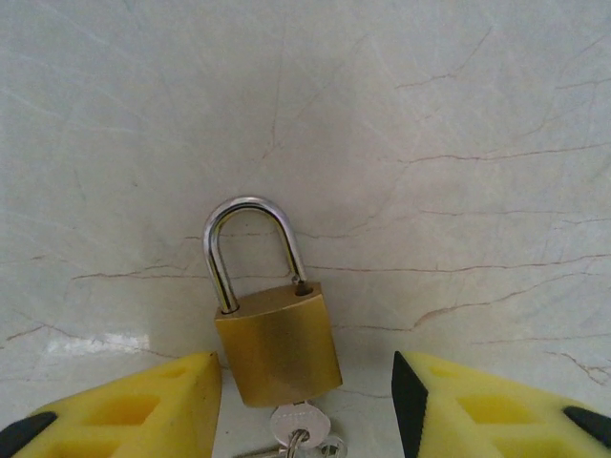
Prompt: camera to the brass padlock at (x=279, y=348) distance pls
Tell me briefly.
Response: The camera is 0.081 m from the brass padlock at (x=279, y=348).

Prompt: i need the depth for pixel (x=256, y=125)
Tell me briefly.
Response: Around 0.079 m.

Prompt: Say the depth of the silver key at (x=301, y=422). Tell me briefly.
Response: It's roughly 0.095 m from the lens.

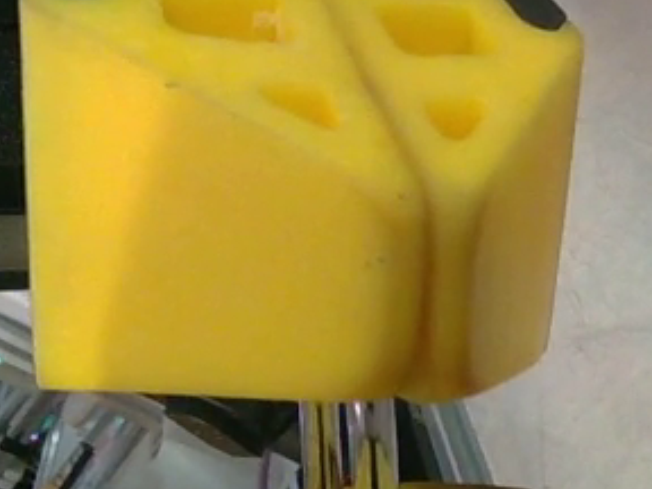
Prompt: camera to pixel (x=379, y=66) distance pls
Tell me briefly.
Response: The camera is 0.070 m from pixel (x=379, y=66).

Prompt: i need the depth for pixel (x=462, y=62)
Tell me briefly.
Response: Around 0.073 m.

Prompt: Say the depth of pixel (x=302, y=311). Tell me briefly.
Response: It's roughly 0.062 m from the lens.

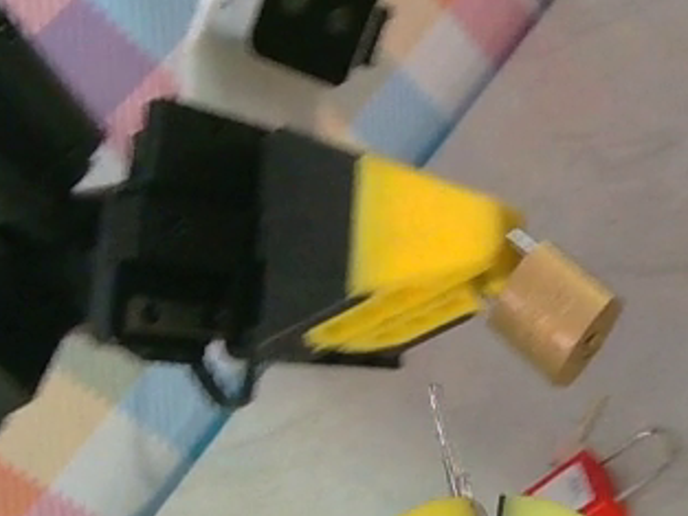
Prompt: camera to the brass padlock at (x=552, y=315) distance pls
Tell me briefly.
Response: The camera is 0.191 m from the brass padlock at (x=552, y=315).

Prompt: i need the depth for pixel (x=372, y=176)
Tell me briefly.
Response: Around 0.209 m.

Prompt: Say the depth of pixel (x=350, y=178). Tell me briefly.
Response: It's roughly 0.213 m from the lens.

